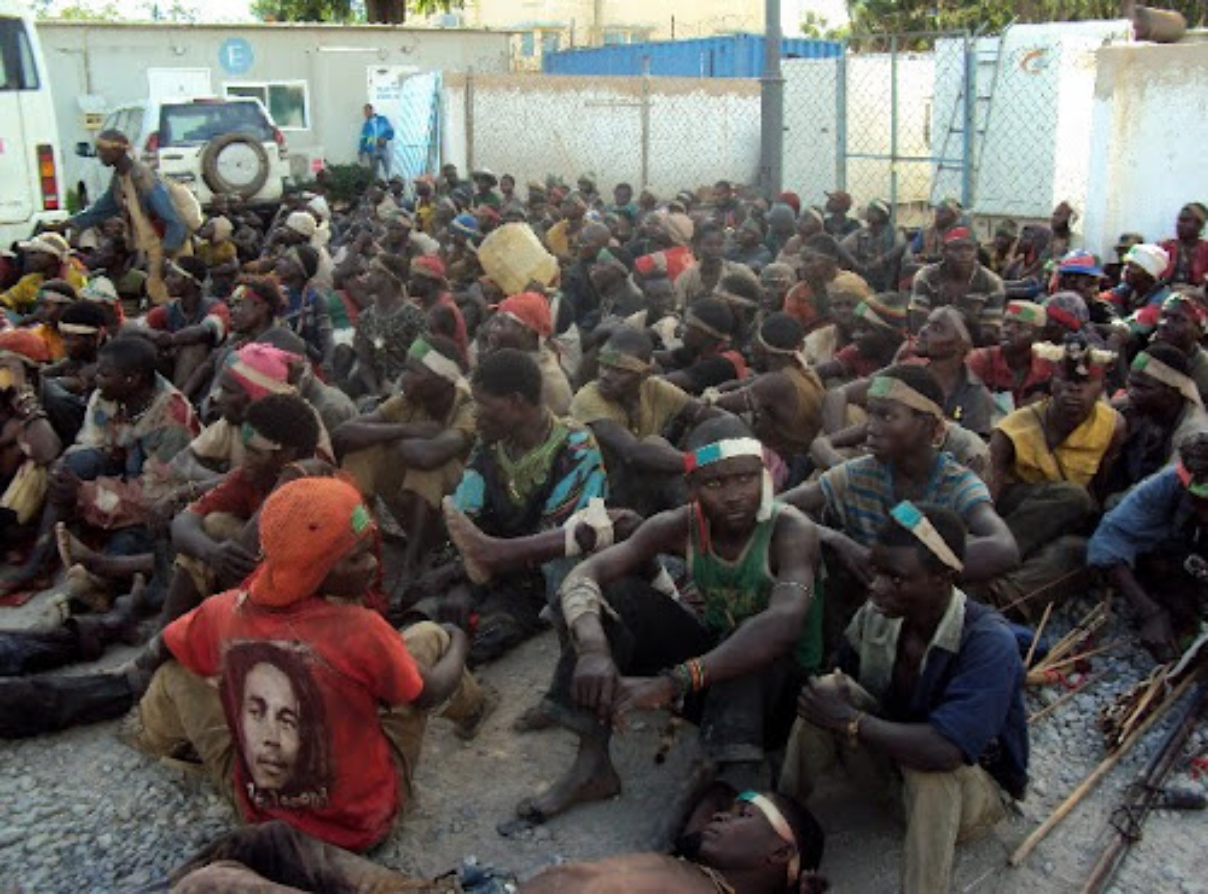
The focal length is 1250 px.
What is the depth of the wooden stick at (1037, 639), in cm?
493.0
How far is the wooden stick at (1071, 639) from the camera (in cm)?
497.7
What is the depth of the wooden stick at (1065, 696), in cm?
459.4
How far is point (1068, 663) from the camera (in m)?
4.688
